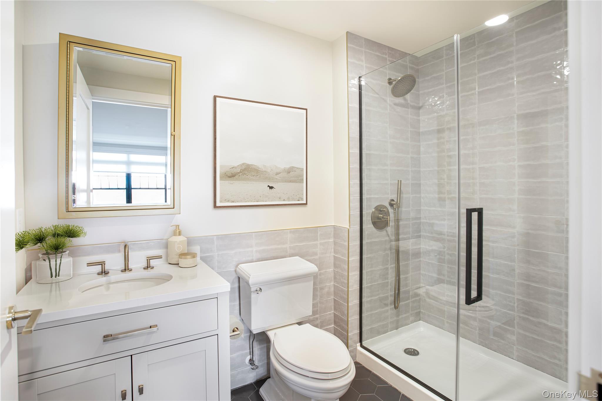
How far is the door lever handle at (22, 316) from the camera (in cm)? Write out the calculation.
Opposite edges: (5, 315), (40, 315)
Real span ≈ 9.6 cm
Apparent span = 40 − 5 = 35 px
Focal length ≈ 280 px
Distance from the camera = focal length × real span ÷ apparent span = 280 × 9.6 ÷ 35 = 76.8 cm
